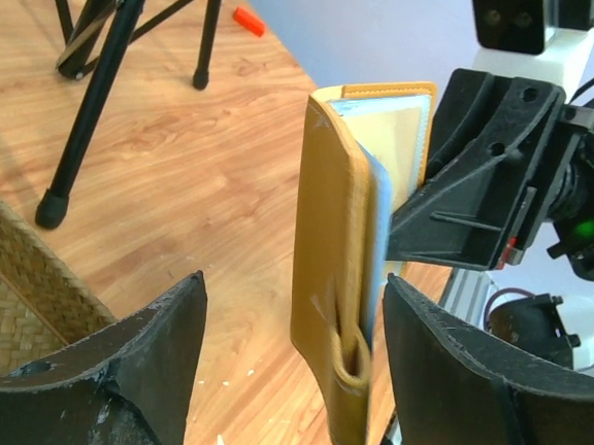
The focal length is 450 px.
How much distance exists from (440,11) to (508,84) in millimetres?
512

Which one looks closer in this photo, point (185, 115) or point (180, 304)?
point (180, 304)

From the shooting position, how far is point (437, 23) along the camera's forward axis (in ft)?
2.231

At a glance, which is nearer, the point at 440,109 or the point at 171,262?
the point at 440,109

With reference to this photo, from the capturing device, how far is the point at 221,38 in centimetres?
63.1

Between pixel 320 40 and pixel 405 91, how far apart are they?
2.097 feet

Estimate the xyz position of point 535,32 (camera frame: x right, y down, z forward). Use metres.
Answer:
(0.125, -0.099, 0.232)

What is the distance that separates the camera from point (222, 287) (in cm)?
39.1

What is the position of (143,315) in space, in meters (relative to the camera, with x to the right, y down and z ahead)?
(-0.036, 0.022, 0.103)

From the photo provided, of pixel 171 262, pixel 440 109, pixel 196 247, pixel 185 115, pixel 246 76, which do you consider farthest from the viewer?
pixel 246 76

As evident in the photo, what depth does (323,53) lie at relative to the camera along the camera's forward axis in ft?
2.543

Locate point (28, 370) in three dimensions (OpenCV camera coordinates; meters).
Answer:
(-0.044, 0.024, 0.072)

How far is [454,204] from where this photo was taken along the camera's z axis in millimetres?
219

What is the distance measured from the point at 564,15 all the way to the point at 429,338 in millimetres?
214

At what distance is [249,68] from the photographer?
63.8cm

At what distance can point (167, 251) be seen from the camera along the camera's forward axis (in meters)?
0.374

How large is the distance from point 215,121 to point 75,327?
31.1 centimetres

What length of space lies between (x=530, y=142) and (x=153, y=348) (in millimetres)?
208

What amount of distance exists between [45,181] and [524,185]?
32.6 centimetres

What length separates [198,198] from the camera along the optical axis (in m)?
0.432

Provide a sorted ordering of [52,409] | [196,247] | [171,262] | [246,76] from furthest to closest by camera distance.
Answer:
[246,76] > [196,247] > [171,262] > [52,409]

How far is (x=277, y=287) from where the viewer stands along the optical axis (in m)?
0.437

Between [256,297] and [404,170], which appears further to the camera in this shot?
[256,297]
